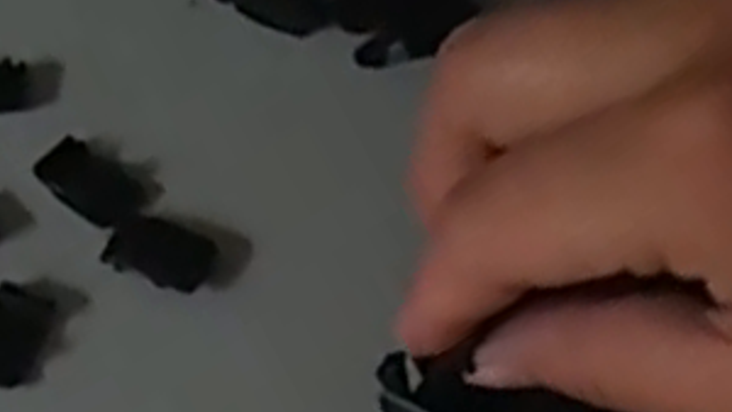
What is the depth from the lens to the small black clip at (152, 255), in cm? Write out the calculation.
Edges: (112, 231), (213, 273)
Real span across the view ≈ 2.1 cm
Apparent span = √((213 − 112)² + (273 − 231)²) = 109 px
Focal length ≈ 1540 px
Distance = focal length × real span ÷ apparent span = 1540 × 2.1 ÷ 109 = 29.7 cm
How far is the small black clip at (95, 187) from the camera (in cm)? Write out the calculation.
Edges: (48, 151), (135, 216)
Real span across the view ≈ 2.1 cm
Apparent span = √((135 − 48)² + (216 − 151)²) = 109 px
Distance = focal length × real span ÷ apparent span = 1540 × 2.1 ÷ 109 = 29.7 cm
